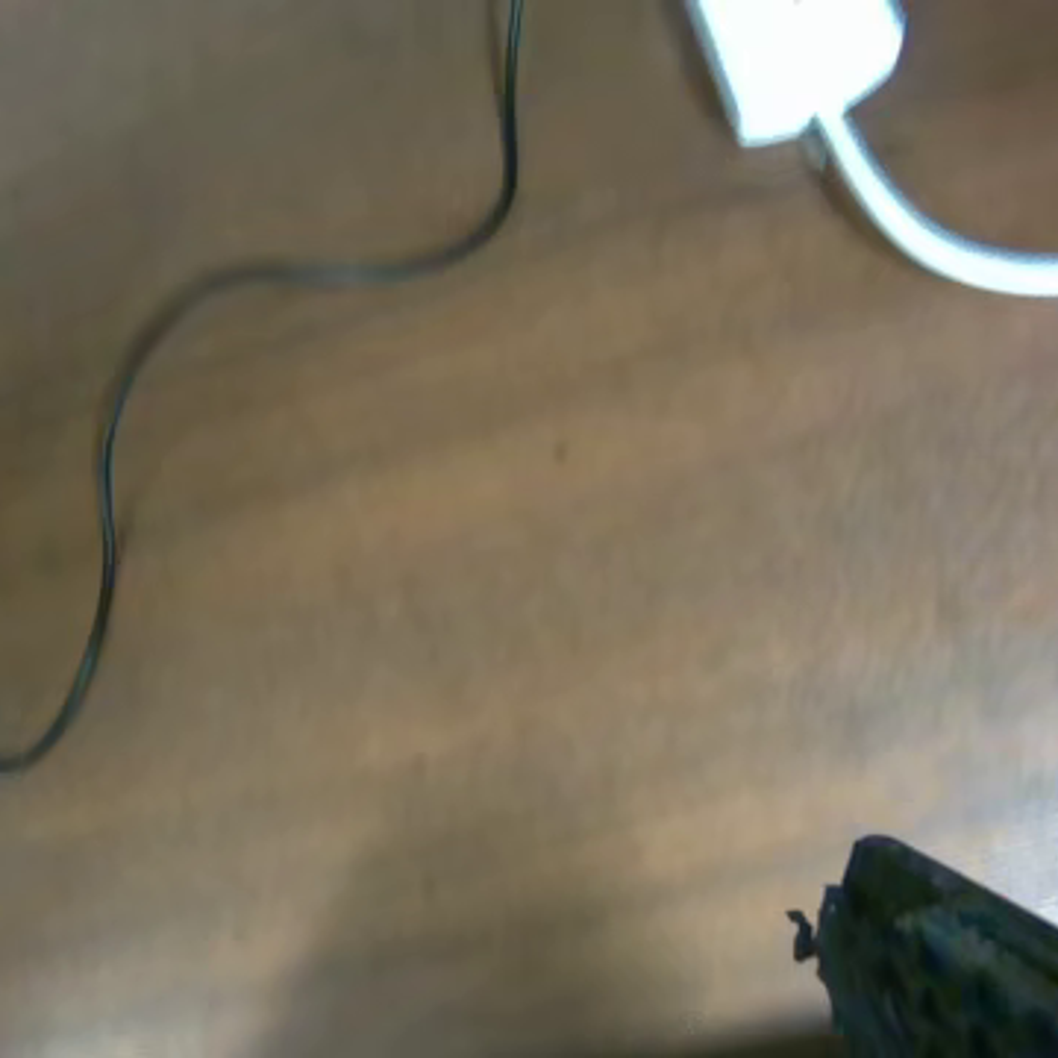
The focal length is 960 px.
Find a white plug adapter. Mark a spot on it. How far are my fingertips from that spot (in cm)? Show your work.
Where the fingertips would meet: pixel (386, 876), depth ≈ 9.5 cm
White plug adapter: pixel (803, 54), depth ≈ 37.3 cm
Ahead = object depth - fingertip depth = 37.3 - 9.5 = 27.8 cm
Right of the fingertips ≈ 16.4 cm
Down from the fingertips ≈ -22.1 cm
Total distance = √(ahead² + right² + down²) = √(27.8² + 16.4² + (-22.1)²) = 39.1 cm
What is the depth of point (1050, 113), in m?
0.365
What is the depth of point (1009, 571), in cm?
33.7
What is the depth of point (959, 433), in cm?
35.1
